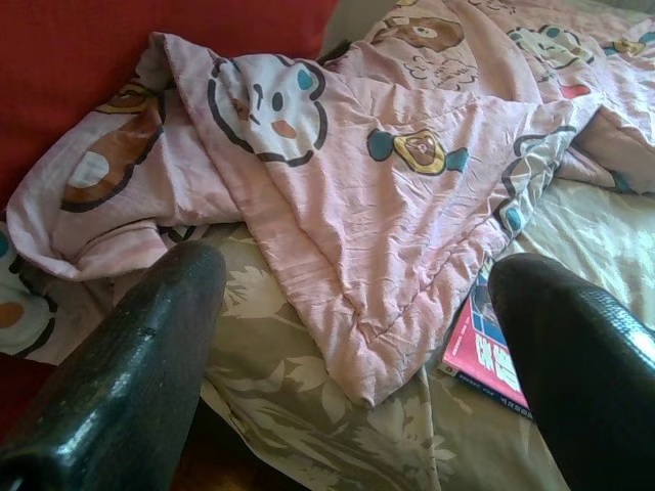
Operator: Looking at this photo, what's the depth of the spot at [175, 127] in centimetres?
Robot: about 46.7 cm
Operator: how far the spot at [317, 273] from the spot at [175, 127]
(Unit: centimetres)
Robot: about 23.5 cm
Operator: Does the spot at [242, 82] appear closer to the camera than the spot at [457, 100] in this picture?
Robot: yes
